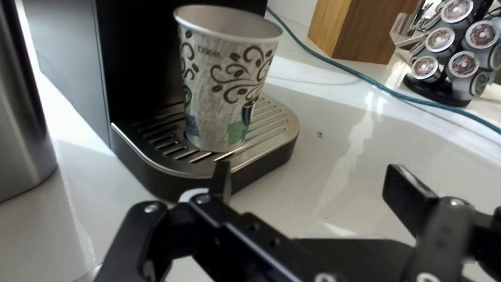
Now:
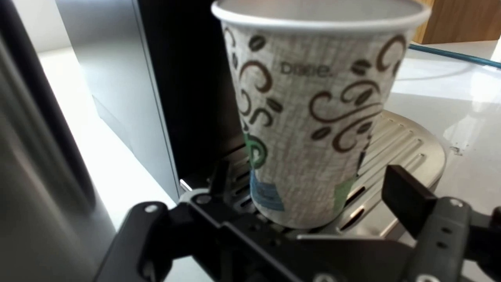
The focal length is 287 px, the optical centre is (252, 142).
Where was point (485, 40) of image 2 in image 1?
[378, 63]
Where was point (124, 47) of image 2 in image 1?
[78, 21]
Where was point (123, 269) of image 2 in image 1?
on the gripper
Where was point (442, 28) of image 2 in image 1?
[347, 47]
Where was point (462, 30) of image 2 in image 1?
[361, 52]
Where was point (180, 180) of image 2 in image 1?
[111, 123]
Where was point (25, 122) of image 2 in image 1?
[8, 61]
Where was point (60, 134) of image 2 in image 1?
[27, 74]
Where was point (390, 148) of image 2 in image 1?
[265, 122]
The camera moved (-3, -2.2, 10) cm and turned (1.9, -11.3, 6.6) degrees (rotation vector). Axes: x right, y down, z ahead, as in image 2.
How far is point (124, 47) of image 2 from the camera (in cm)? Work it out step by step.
Same point in image 1: (78, 21)
Lens distortion: small
Without the rotation = (78, 21) rotated by (-1.9, 11.3, -6.6) degrees = (139, 58)
Parallax in x = 139 - 124 = 15 px
Pixels from centre = 139 - 252 = -113 px
Depth = (focal length * move right - pixels from centre * move ahead) / parallax = (287 * (-3) - (-113) * 10) / 15 = (-861 - (-1130)) / 15 = 269 / 15 = 17.9 cm
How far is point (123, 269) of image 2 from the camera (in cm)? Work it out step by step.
Same point in image 1: it moves with the camera, so can't triangulate
Depth: about 7.9 cm
